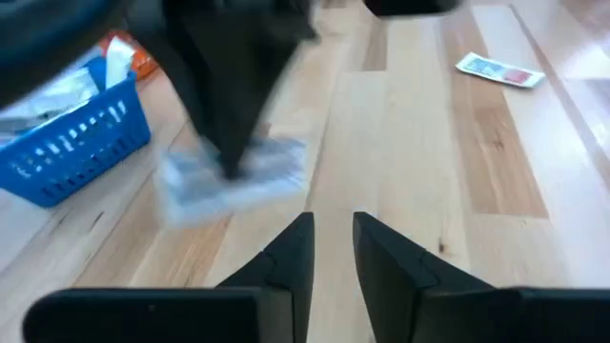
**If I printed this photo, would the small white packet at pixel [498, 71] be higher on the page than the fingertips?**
Yes.

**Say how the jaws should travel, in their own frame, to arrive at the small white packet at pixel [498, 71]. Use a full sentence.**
The fingertips will meet the small white packet at pixel [498, 71] after a gripper-frame move of 15.6 cm right, 4.9 cm up and 18.4 cm forward.

